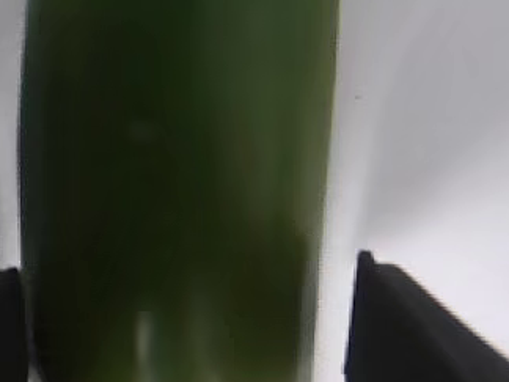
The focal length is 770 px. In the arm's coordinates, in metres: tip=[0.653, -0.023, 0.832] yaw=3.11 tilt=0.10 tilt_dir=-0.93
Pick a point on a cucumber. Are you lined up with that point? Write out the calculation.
Cucumber: pixel (178, 123)
Spot straight below the gripper: (188, 318)
Offset right in the picture ≈ -0.001 m
Offset up in the picture ≈ 0.035 m
Picture right, in the arm's axes = (cos(yaw), sin(yaw)) = (cos(3.11), sin(3.11)) = (-1.000, 0.032)
Picture up, in the arm's axes = (-sin(yaw), cos(yaw)) = (-0.032, -1.000)
Move = offset right × picture right + offset up × picture up = -0.001 × (-1.000, 0.032) + 0.035 × (-0.032, -1.000) = (0.000, -0.035) m
Target = tip + move = (0.653, -0.023) + (0.000, -0.035) = (0.653, -0.058) m
Distance to move = √(0.000² + (-0.035)²) = 0.035 m
Lined up (within 0.02 m)? 0.035 ≥ 0.02, so no
